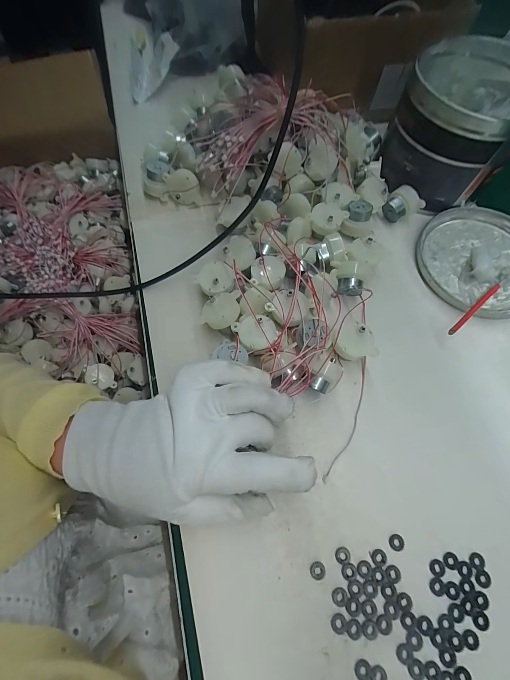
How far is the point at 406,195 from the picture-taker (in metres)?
0.318

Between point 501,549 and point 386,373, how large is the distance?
0.479ft

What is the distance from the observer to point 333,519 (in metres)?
0.225

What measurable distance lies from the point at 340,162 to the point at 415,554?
1.164 feet

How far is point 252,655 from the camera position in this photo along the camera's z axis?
0.194 m

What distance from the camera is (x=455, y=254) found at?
1.047ft

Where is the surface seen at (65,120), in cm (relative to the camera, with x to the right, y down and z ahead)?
(-34.4, -39.8, 54.3)

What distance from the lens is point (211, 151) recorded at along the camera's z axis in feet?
1.000

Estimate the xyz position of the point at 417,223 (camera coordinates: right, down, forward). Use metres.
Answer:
(0.177, -0.127, 0.327)

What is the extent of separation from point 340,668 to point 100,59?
72.2cm

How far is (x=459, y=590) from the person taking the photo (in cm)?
20.9

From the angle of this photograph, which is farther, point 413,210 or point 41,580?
point 413,210

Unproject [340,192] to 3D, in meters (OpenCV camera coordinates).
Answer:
(0.088, -0.152, 0.308)

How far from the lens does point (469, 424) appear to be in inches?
9.94

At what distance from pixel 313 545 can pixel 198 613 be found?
9.0 cm

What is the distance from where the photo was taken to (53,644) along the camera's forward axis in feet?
0.565

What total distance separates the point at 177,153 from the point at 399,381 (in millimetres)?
324

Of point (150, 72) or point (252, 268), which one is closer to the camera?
point (252, 268)

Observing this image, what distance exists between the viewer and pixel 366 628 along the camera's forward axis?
20.0 centimetres

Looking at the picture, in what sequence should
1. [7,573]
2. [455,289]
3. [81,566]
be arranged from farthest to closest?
[455,289]
[81,566]
[7,573]

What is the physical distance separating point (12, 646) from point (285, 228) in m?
0.341

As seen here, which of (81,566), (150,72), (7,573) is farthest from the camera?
(150,72)

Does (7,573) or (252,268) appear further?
(252,268)
